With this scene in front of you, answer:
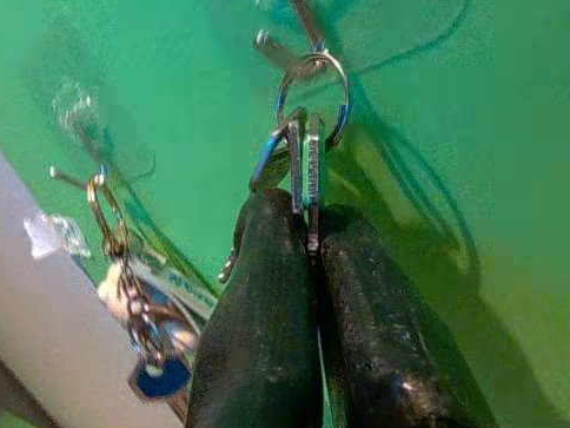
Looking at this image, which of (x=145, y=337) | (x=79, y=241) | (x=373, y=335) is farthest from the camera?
(x=79, y=241)

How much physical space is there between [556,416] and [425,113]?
79 mm

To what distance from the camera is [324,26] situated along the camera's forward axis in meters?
0.091

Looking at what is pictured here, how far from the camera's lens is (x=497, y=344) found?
11.1cm

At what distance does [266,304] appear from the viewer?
2.59 inches

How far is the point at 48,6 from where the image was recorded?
0.453ft

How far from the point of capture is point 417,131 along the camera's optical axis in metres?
0.093

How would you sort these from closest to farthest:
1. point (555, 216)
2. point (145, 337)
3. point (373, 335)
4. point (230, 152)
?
point (373, 335) → point (555, 216) → point (230, 152) → point (145, 337)

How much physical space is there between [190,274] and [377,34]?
11.7cm

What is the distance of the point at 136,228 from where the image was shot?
6.90 inches

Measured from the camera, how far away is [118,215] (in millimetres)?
177

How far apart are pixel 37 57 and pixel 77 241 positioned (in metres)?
0.098

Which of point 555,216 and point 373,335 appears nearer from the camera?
point 373,335

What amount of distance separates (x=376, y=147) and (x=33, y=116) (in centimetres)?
14.7

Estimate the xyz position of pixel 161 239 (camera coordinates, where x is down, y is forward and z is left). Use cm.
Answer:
(1.0, 17.4, 4.6)

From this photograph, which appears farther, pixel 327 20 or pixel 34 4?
pixel 34 4

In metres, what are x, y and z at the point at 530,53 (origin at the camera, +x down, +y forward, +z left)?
(-0.025, 0.075, -0.039)

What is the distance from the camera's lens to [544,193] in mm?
86

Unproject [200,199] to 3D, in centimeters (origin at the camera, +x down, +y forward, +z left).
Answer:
(-0.4, 14.6, 2.6)

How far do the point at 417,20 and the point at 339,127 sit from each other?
0.087 ft

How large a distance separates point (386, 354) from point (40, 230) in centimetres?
24.3

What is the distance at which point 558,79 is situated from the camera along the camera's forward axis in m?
0.075

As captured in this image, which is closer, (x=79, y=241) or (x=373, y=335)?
(x=373, y=335)
